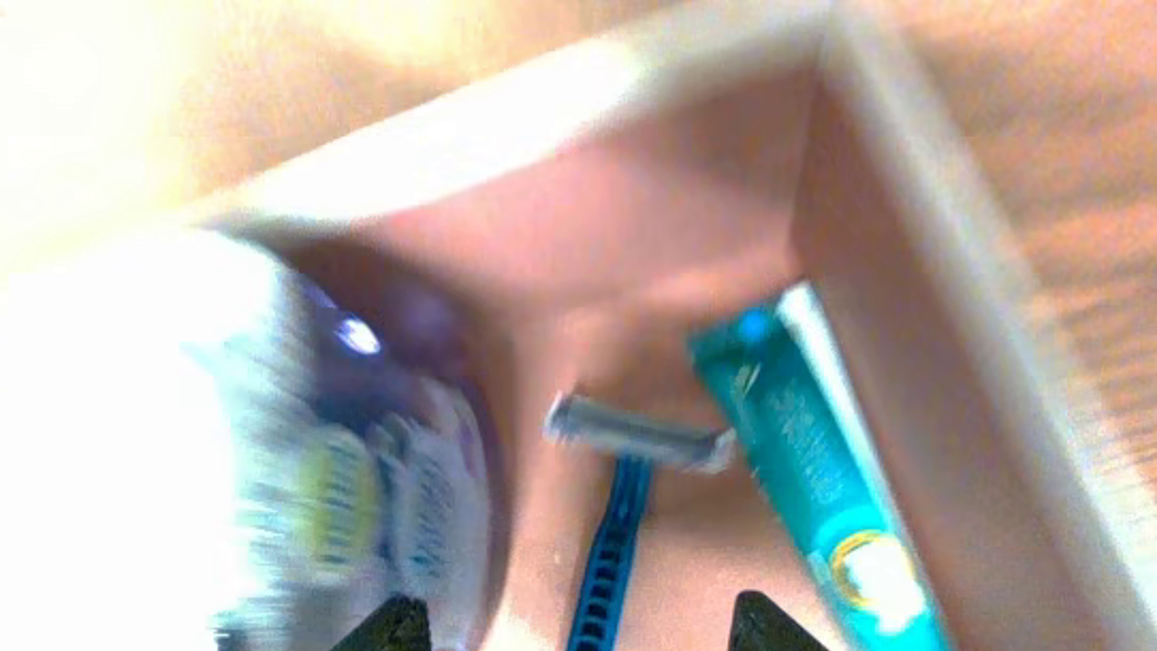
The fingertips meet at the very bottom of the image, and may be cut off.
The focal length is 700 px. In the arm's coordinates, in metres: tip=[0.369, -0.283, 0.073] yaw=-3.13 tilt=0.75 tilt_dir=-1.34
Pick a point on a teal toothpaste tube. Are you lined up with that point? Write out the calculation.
Teal toothpaste tube: at (765, 359)
Spot straight below the gripper: (616, 608)
Offset right in the image ≈ 0.038 m
Offset up in the image ≈ 0.059 m
Image right, in the arm's axes = (cos(yaw), sin(yaw)) = (cos(-3.13), sin(-3.13)) = (-1.000, -0.012)
Image up, in the arm's axes = (-sin(yaw), cos(yaw)) = (0.012, -1.000)
Move = offset right × image right + offset up × image up = 0.038 × (-1.000, -0.012) + 0.059 × (0.012, -1.000) = (-0.037, -0.059) m
Goal = tip + move = (0.369, -0.283) + (-0.037, -0.059) = (0.332, -0.342) m
Length of the move = √((-0.037)² + (-0.059)²) = 0.070 m
Lined up (within 0.02 m)? 0.070 ≥ 0.02, so no
